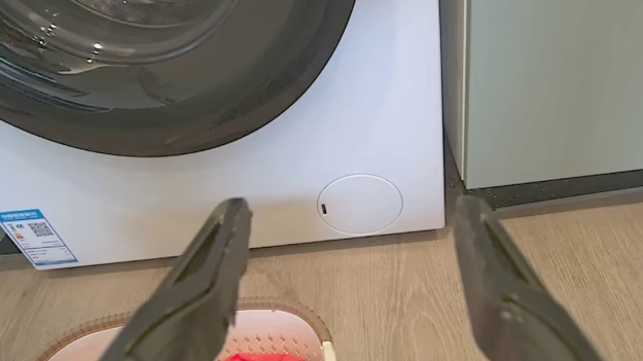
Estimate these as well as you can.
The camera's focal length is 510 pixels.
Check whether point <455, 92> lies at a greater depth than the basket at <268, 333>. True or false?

true

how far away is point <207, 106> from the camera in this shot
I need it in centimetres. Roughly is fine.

About 54 cm from the camera.

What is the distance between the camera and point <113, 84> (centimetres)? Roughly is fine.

55 cm from the camera.

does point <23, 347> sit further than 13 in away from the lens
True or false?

true

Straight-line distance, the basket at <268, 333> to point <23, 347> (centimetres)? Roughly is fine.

approx 42 cm

